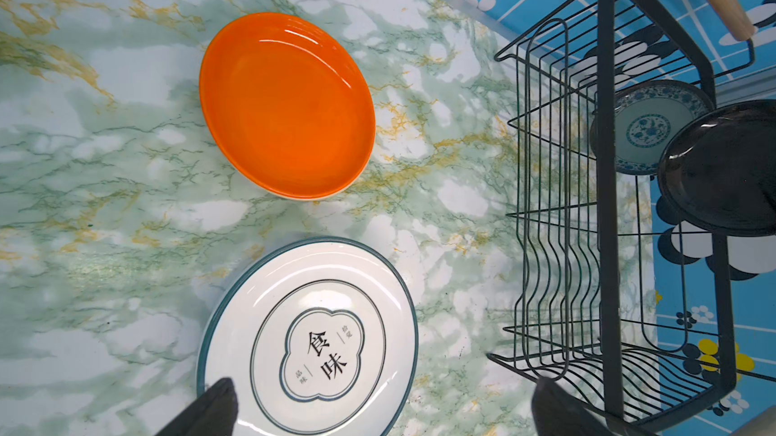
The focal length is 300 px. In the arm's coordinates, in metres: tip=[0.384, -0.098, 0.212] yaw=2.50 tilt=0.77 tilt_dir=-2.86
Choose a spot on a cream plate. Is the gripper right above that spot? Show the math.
Cream plate: at (311, 338)
Where the gripper would land: (270, 314)
Error right in the picture ≈ 0.034 m
Error up in the picture ≈ -0.022 m
Picture right, in the arm's axes = (cos(yaw), sin(yaw)) = (cos(2.50), sin(2.50)) = (-0.801, 0.598)
Picture up, in the arm's axes = (-sin(yaw), cos(yaw)) = (-0.598, -0.801)
Move = error right × picture right + error up × picture up = 0.034 × (-0.801, 0.598) + (-0.022) × (-0.598, -0.801) = (-0.014, 0.038) m
New position = tip + move = (0.384, -0.098) + (-0.014, 0.038) = (0.370, -0.060) m
Distance to move = √((-0.014)² + 0.038²) = 0.040 m
Lined up (within 0.02 m)? 0.040 ≥ 0.02, so no
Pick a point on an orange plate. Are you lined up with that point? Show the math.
Orange plate: at (287, 104)
Where the gripper would land: (270, 314)
Error right in the picture ≈ 0.013 m
Error up in the picture ≈ 0.175 m
Picture right, in the arm's axes = (cos(yaw), sin(yaw)) = (cos(2.50), sin(2.50)) = (-0.801, 0.598)
Picture up, in the arm's axes = (-sin(yaw), cos(yaw)) = (-0.598, -0.801)
Move = error right × picture right + error up × picture up = 0.013 × (-0.801, 0.598) + 0.175 × (-0.598, -0.801) = (-0.115, -0.132) m
New position = tip + move = (0.384, -0.098) + (-0.115, -0.132) = (0.269, -0.230) m
Distance to move = √((-0.115)² + (-0.132)²) = 0.175 m
Lined up (within 0.02 m)? 0.175 ≥ 0.02, so no
